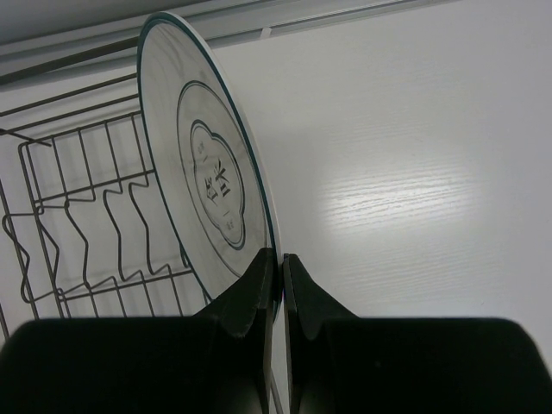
Input: Does point x=521, y=258 sit beyond the 0.62 m mark from the camera? Answer in JSON.
Output: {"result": false}
Input: How far into the scene is point x=70, y=152, counting from the camera in metres? Answer in JSON.
Output: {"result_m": 0.362}
Input: Give the depth of point x=335, y=100 relative to the camera. In metres, please. Answer in JSON.
Output: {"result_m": 0.343}
Input: Camera distance of point x=511, y=108 in metres? Answer in JSON.
Output: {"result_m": 0.332}
Input: From the camera, how far is point x=83, y=35 in metres? Answer in JSON.
Output: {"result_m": 0.358}
Input: How far apart, point to point, are point x=144, y=159 and point x=70, y=152 in metres? Answer in JSON.
Output: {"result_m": 0.083}
